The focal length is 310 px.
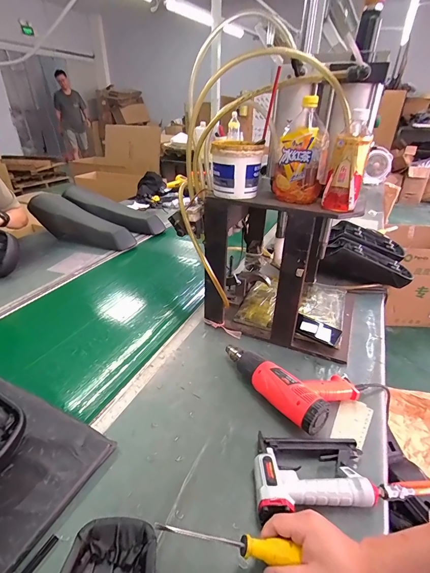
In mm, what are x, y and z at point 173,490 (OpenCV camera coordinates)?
(-69, 339, 513)

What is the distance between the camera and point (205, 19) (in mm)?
1670

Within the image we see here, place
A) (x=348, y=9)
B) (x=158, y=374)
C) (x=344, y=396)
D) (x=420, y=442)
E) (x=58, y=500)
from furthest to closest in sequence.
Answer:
(x=348, y=9), (x=420, y=442), (x=158, y=374), (x=344, y=396), (x=58, y=500)

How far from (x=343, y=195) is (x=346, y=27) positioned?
5.299ft

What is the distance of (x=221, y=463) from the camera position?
1.826ft

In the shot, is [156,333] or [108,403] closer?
[108,403]

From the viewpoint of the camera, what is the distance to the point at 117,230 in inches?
55.62

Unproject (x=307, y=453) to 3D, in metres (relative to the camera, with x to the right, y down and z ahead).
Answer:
(0.168, 0.304, 0.562)

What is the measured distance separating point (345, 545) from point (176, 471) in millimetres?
275

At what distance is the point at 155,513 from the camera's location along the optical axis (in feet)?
1.581

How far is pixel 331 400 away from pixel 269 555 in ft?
1.072

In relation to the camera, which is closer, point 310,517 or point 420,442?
point 310,517

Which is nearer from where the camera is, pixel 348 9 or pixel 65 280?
pixel 65 280

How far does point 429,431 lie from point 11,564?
5.287 feet

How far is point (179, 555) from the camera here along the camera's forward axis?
43.5 centimetres

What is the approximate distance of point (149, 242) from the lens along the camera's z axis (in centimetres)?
154.1

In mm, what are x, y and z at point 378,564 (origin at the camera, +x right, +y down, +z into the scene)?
(202, 342, 380)

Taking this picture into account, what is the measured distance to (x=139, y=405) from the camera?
2.182 ft

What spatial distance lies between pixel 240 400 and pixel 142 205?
157.7 cm

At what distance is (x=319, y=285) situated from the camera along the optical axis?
1088 millimetres

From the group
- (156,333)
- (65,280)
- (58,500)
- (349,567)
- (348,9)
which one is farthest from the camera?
(348,9)

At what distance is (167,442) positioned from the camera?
0.586 metres

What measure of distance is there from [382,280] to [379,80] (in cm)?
70.7
